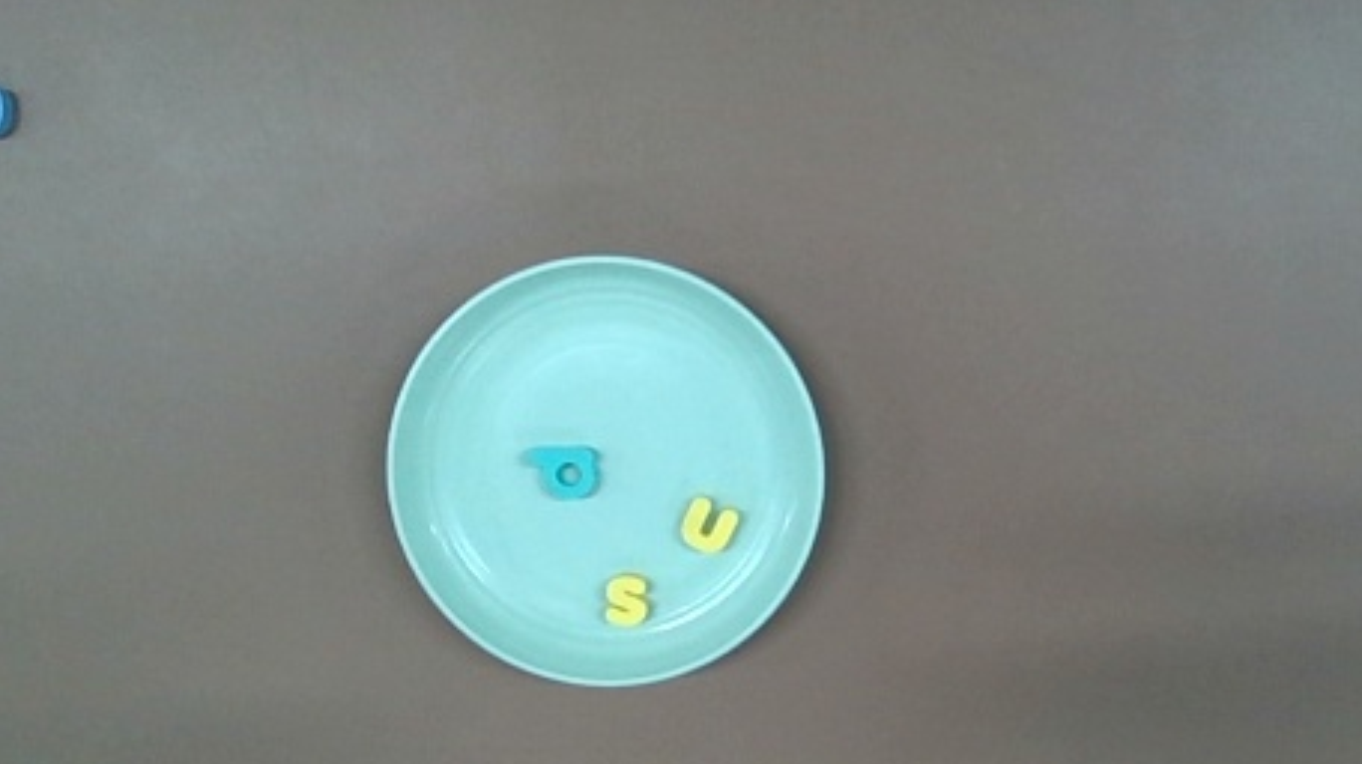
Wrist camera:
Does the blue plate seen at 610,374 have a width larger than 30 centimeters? No
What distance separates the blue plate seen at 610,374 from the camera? It's roughly 54.2 centimeters from the lens.
